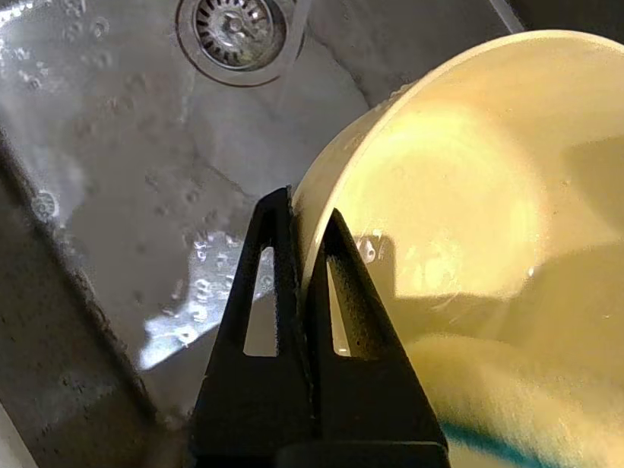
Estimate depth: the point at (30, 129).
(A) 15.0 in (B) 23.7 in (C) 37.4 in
A
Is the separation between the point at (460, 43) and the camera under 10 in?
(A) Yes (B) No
B
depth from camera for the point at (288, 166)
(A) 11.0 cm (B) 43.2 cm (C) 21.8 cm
B
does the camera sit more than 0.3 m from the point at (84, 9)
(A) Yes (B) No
A
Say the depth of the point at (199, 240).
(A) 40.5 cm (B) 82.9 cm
A
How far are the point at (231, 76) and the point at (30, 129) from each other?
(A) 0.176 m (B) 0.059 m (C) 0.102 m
A
